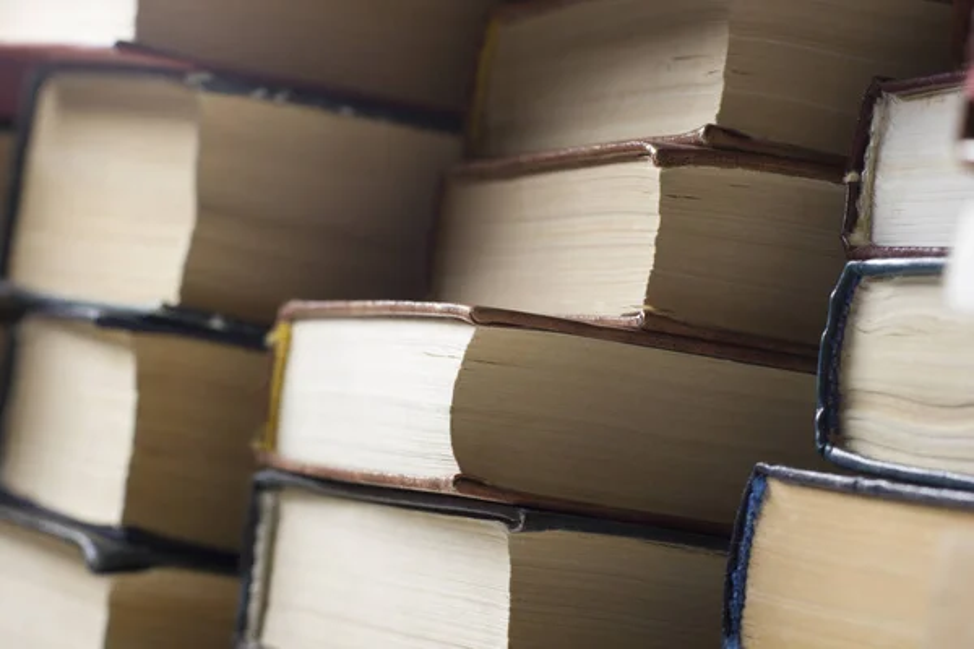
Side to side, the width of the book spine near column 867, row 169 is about 4.2 centimeters.
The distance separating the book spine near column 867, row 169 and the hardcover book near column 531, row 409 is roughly 10.1 centimeters.
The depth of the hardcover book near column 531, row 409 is 50.3 centimeters.
